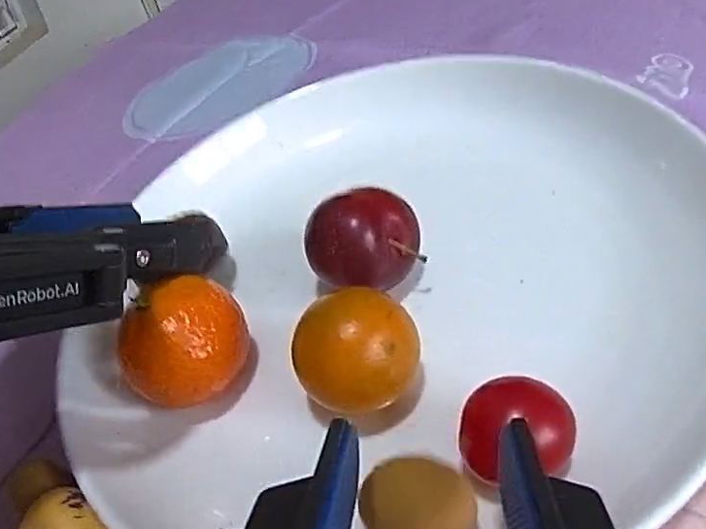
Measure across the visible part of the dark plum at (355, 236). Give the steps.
Real span ≈ 4.0 cm
Edge pixels: (305, 232), (419, 243)
Span in the image = √((419 - 305)² + (243 - 232)²) = 115 px
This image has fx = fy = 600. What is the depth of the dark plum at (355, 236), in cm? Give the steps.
Depth = focal length · real span / span in the image = 600 · 4.0 / 115 = 20.9 cm
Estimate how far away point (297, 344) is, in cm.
17.6
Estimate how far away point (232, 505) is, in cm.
17.0
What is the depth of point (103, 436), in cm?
17.2
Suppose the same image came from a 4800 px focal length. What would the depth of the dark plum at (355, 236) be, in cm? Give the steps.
Depth = focal length · real span / span in the image = 4800 · 4.0 / 115 = 167.0 cm
